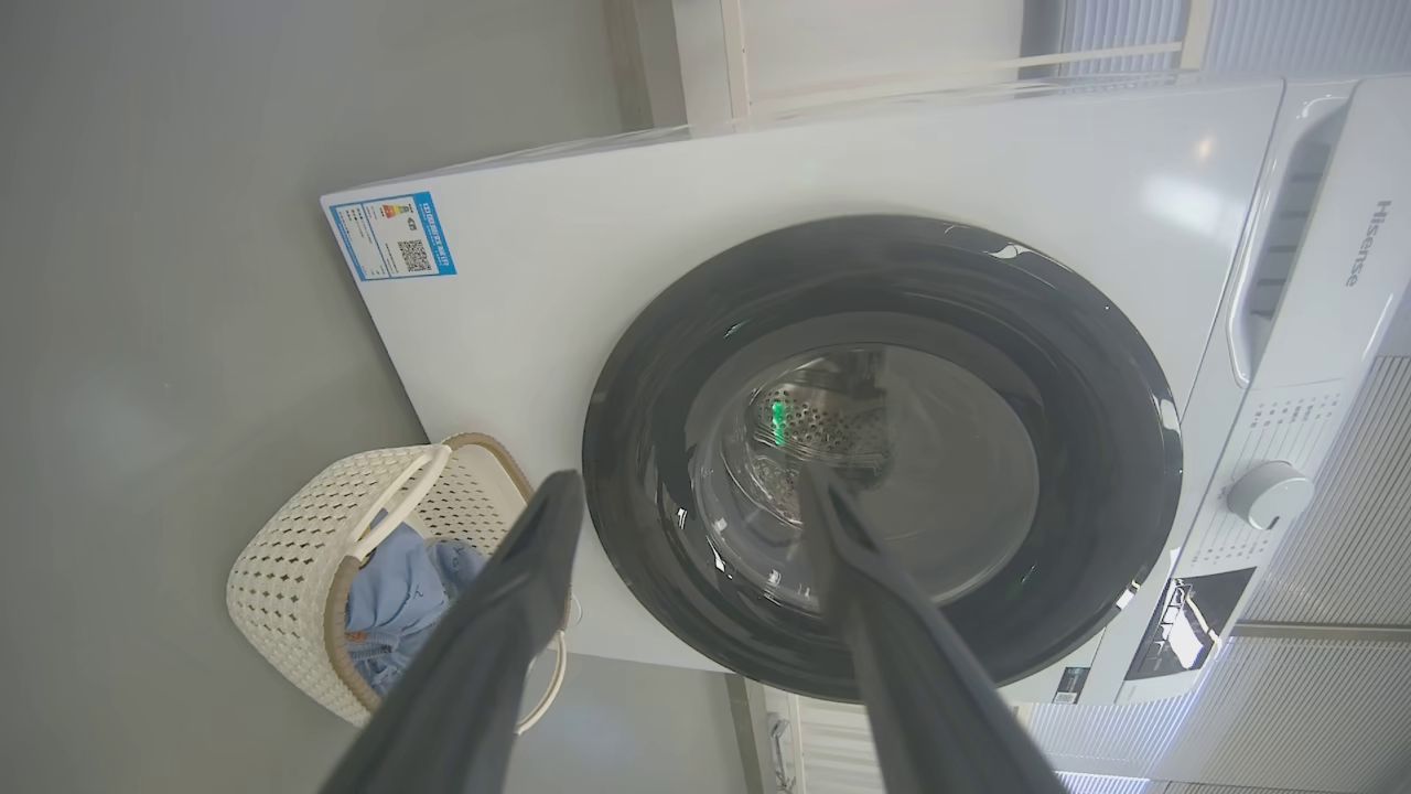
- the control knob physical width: 5.2 cm
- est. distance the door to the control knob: 22.9 cm
